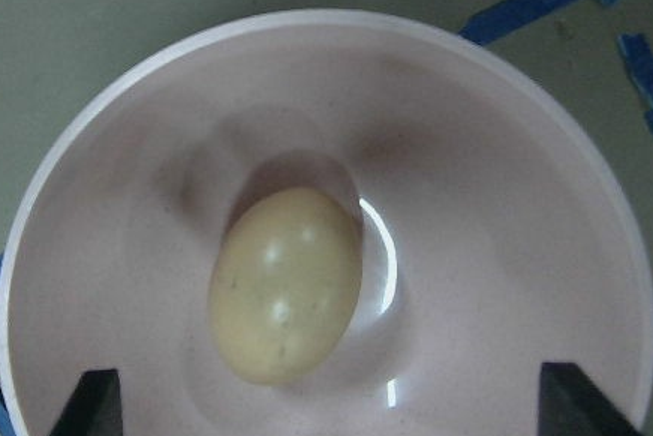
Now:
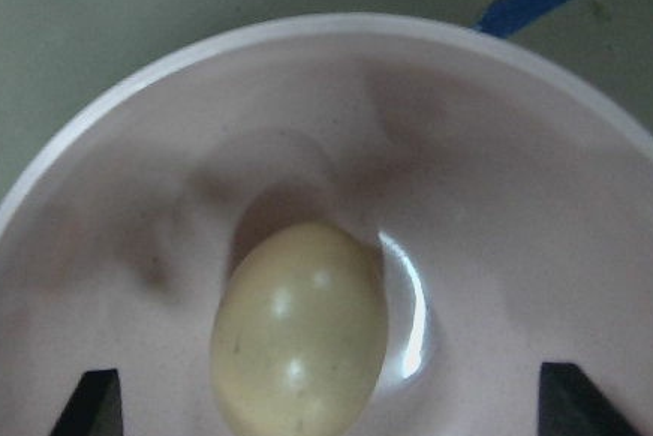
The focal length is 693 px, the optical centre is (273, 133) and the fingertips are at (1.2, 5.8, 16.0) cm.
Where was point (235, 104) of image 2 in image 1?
[250, 78]
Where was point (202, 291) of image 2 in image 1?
[206, 240]
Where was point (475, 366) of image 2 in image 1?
[432, 324]
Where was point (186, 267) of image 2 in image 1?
[194, 217]
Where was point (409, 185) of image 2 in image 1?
[390, 163]
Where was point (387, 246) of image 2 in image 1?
[366, 213]
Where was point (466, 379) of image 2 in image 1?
[423, 335]
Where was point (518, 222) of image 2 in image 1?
[478, 200]
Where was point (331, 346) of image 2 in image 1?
[313, 288]
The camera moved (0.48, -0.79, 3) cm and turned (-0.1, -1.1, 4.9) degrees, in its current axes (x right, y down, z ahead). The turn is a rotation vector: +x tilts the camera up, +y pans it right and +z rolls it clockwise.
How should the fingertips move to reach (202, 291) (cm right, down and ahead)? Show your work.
In image 1: (206, 240)
Lens distortion: small
Corrected for the turn = (206, 240) rotated by (0.1, 1.1, -4.9) degrees = (229, 243)
Parallax in y = 243 - 291 = -48 px
Pixels from centre = 243 - 133 = 110 px
Depth = (focal length × move down - pixels from centre × move ahead) / parallax = (693 × (-0.79) - 110 × 3) / (-48) = (-547.47 - 330) / (-48) = -877.47 / (-48) = 18.3 cm
Right of the camera = (x - centre x) × depth / focal length = (202 - 273) × 18.3 / 693 = -1.9 cm
Down from the camera = (y - centre y) × depth / focal length = (291 - 133) × 18.3 / 693 = 4.2 cm
Offset = (right, down, depth) - fingertips = (-1.9, 4.2, 18.3) - (1.2, 5.8, 16.0) = (-3.1, -1.6, 2.3) cm
Would the fingertips close on that exact spot? no
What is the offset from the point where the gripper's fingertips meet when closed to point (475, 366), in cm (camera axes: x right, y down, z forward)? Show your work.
In image 1: (432, 324)
Lens distortion: small
Corrected for the turn = (432, 324) rotated by (0.1, 1.1, -4.9) degrees = (462, 309)
Parallax in y = 309 - 366 = -57 px
Pixels from centre = 309 - 133 = 176 px
Depth = (focal length × move down - pixels from centre × move ahead) / parallax = (693 × (-0.79) - 176 × 3) / (-57) = (-547.47 - 528) / (-57) = -1075.47 / (-57) = 18.9 cm
Right of the camera = (x - centre x) × depth / focal length = (475 - 273) × 18.9 / 693 = 5.5 cm
Down from the camera = (y - centre y) × depth / focal length = (366 - 133) × 18.9 / 693 = 6.4 cm
Offset = (right, down, depth) - fingertips = (5.5, 6.4, 18.9) - (1.2, 5.8, 16.0) = (4.3, 0.6, 2.9) cm
Would the fingertips close on that exact spot? no
